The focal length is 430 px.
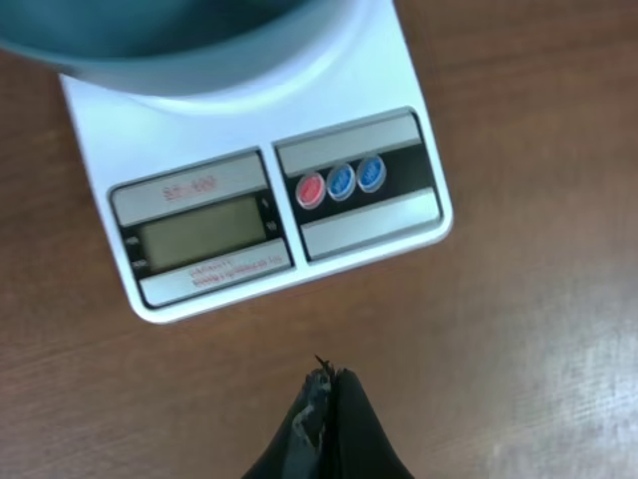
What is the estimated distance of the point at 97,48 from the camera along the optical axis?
0.561 ft

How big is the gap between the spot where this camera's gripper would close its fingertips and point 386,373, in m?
0.12

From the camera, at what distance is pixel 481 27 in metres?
0.23

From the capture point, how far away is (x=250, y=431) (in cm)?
20.5

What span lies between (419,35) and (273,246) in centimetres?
13.6

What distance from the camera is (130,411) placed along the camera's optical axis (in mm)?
204

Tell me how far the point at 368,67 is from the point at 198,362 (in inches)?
6.28

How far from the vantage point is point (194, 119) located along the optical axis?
0.632ft

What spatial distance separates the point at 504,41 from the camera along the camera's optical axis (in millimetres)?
227

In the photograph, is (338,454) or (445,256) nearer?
(338,454)

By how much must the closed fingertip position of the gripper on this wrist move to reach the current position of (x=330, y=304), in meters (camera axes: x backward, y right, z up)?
(-0.117, 0.002, 0.002)

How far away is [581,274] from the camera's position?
0.22 m

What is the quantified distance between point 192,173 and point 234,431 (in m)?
0.12

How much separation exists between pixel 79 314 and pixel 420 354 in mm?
164

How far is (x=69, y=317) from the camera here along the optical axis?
206 mm

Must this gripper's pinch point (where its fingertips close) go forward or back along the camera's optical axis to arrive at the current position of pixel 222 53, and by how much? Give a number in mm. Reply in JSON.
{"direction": "forward", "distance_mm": 20}

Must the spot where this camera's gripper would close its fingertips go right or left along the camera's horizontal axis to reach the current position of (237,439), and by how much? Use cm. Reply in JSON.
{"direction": "left", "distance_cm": 4.2}

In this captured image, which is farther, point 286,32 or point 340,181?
point 340,181

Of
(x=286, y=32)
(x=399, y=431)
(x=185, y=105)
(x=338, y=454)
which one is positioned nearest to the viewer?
(x=338, y=454)

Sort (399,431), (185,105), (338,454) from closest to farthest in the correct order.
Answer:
(338,454) < (185,105) < (399,431)

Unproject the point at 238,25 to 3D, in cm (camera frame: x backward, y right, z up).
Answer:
(-18.3, -3.4, 9.0)

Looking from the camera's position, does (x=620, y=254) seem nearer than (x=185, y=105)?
No

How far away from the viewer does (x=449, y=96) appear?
0.732ft

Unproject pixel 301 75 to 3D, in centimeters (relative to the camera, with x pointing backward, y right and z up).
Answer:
(-18.9, -0.8, 7.2)

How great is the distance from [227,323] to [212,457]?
0.06 meters

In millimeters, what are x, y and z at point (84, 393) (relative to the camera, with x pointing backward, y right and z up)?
(-203, -108, -71)

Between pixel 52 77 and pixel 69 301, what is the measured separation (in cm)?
10.8
